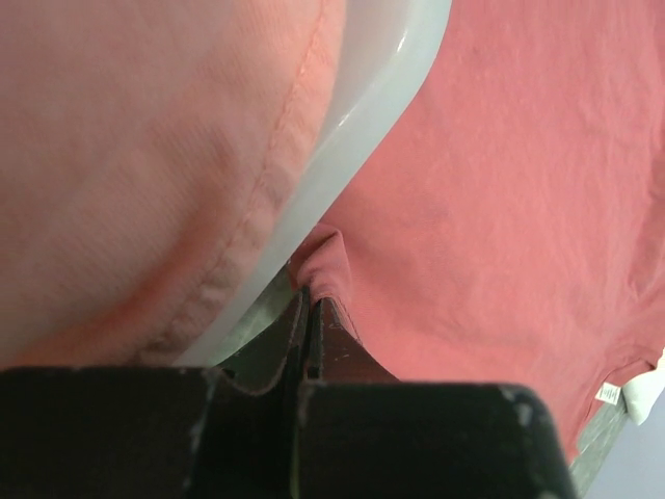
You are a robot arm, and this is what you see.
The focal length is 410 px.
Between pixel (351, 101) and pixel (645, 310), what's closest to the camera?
Pixel (351, 101)
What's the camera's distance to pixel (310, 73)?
154 mm
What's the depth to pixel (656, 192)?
466 mm
